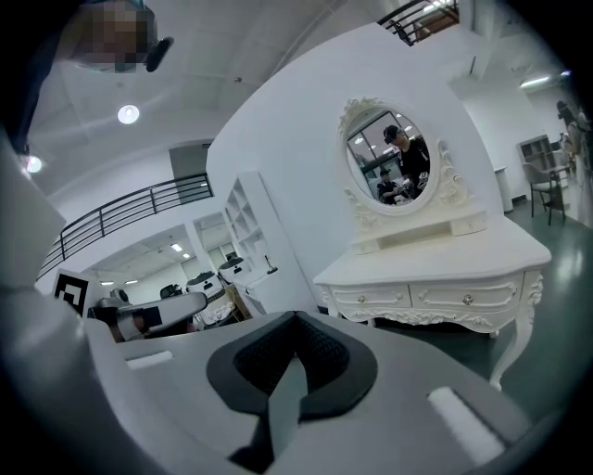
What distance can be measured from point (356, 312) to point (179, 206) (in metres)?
3.663

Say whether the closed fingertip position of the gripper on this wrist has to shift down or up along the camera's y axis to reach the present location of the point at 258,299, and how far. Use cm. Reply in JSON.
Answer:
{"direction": "down", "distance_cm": 46.9}

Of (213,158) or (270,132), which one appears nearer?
(270,132)

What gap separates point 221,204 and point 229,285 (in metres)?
1.629

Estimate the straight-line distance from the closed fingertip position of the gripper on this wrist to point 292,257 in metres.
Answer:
1.380

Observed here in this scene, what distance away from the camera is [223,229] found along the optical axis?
13.244 feet

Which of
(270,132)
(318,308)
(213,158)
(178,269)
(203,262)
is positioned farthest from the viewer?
(178,269)

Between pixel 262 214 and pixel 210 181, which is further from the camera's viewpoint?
pixel 210 181

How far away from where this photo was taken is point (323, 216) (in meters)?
1.047

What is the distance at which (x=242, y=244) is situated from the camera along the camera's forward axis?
1941 millimetres

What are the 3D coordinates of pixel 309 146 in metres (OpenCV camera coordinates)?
(0.080, -0.694, 0.907)

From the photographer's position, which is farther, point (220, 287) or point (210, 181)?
point (210, 181)

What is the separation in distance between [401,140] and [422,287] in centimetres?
68.7

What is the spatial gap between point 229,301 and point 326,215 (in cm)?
204.9

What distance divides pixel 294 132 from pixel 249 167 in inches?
32.06

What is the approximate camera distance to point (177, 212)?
2.488 m

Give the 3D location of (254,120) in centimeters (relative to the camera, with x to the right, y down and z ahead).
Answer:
(-46.5, -129.4, 119.0)

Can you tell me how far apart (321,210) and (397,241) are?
1.916 ft

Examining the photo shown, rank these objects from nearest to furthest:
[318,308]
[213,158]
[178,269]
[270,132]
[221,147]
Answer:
[270,132] → [318,308] → [221,147] → [213,158] → [178,269]

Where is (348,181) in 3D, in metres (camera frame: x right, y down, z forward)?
(0.310, -0.366, 0.790)

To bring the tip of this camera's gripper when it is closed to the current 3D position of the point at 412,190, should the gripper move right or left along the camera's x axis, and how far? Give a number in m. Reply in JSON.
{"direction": "right", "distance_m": 0.593}

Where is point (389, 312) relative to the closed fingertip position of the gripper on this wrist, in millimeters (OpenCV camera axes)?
(380, 235, 372)

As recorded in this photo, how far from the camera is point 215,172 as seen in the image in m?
2.417

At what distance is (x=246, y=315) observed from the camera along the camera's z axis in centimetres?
209.6

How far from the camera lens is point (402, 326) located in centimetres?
83.2

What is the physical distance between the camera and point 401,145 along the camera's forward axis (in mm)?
532

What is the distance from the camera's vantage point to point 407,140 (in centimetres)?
50.2
